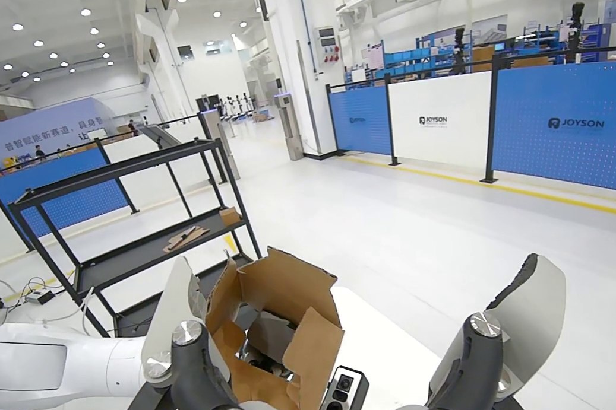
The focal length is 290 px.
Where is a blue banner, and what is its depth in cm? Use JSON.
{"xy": [610, 125], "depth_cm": 186.9}
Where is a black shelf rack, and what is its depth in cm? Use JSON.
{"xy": [103, 271], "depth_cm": 122.4}
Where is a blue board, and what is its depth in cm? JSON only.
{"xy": [92, 201], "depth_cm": 323.1}
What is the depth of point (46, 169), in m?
2.882
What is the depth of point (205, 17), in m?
4.778
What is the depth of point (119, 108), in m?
4.974
